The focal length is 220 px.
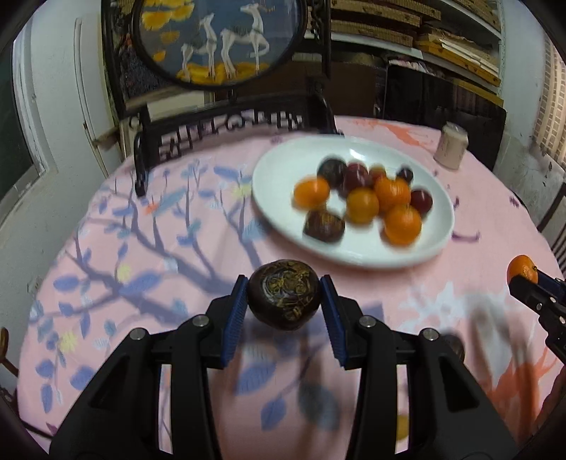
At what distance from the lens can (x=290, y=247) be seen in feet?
0.705

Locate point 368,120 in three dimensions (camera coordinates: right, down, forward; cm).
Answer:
(23.7, -28.6, 52.1)

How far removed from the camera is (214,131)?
14.24 inches

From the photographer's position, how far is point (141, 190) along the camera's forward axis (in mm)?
289

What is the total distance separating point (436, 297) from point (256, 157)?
32.7cm

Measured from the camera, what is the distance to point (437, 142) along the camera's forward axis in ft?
1.485

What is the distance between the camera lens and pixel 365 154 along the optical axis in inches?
12.94

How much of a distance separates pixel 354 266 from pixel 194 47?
38.7 centimetres

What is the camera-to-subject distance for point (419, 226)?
0.616 feet

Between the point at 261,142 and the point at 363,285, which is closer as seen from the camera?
the point at 363,285

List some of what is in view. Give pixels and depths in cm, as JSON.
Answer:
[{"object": "white oval plate", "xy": [276, 170], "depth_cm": 28.5}, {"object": "dark brown wrinkled passion fruit", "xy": [283, 295], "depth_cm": 10.2}]

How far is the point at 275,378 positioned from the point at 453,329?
0.166 meters

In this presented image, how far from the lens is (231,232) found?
0.756ft

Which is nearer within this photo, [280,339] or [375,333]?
[375,333]

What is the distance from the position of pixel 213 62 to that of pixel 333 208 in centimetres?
30.3

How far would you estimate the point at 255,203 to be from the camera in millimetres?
256

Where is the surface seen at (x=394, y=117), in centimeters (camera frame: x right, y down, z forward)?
(58.5, -55.8, 92.9)
